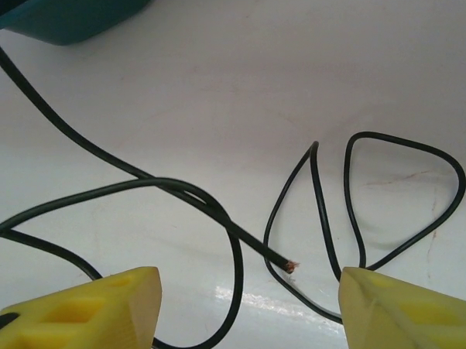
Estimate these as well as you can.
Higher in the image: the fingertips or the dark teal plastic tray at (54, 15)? the dark teal plastic tray at (54, 15)
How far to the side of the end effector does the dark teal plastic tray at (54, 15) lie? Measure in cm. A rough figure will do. 14 left
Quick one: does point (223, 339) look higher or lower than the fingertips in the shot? lower
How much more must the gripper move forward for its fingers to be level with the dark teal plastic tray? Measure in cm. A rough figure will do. 17
